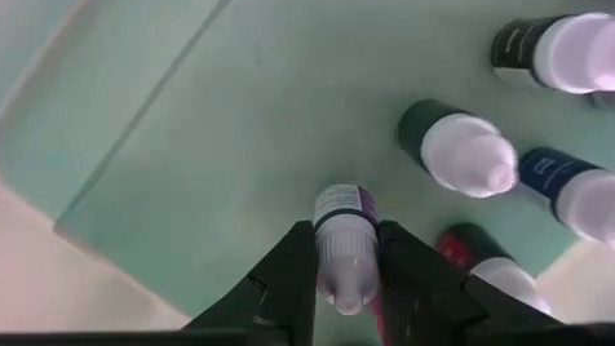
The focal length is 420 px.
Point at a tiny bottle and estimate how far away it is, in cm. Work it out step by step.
Location: (583, 53)
Opposite edges: (578, 15), (585, 94)
Apparent size = √((585 - 578)² + (94 - 15)²) = 79 px
Physical size ≈ 1.7 cm
Depth = focal length × physical size / apparent size = 420 × 1.7 / 79 = 9.0 cm
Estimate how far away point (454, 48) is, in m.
0.124
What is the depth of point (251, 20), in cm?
12.0
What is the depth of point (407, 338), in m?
0.082
